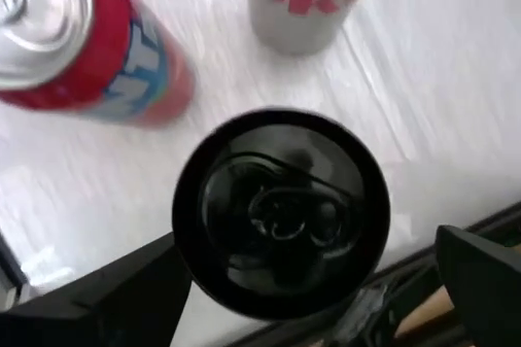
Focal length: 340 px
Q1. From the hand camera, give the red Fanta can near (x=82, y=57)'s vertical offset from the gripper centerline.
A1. Around 5.7 cm up, I think.

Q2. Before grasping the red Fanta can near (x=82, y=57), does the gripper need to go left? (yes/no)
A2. Yes

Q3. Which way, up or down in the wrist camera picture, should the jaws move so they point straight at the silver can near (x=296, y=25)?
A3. Go up to aim at the silver can near (x=296, y=25).

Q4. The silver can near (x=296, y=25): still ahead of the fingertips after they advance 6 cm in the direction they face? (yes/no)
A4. Yes

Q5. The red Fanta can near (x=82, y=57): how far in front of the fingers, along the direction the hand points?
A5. Estimated 2.4 cm.

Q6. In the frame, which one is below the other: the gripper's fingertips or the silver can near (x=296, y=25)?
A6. In the frame, the gripper's fingertips are below the silver can near (x=296, y=25).

